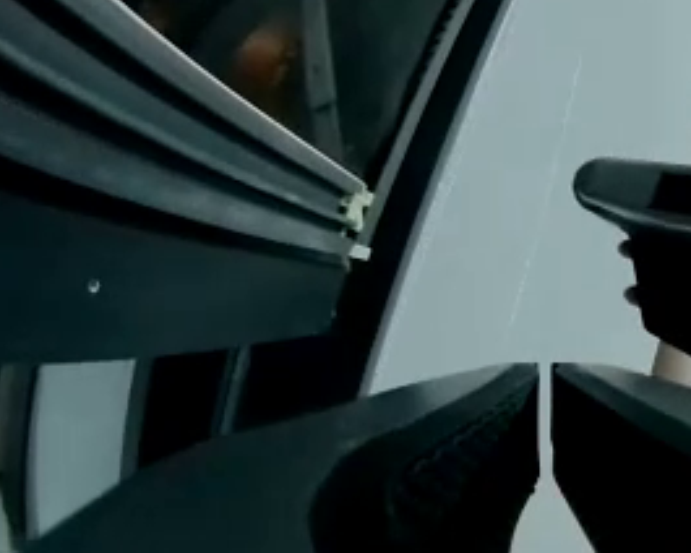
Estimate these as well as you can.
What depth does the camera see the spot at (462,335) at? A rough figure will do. 35 cm
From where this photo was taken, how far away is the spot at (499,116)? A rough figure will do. 35 cm
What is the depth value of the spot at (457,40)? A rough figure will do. 34 cm
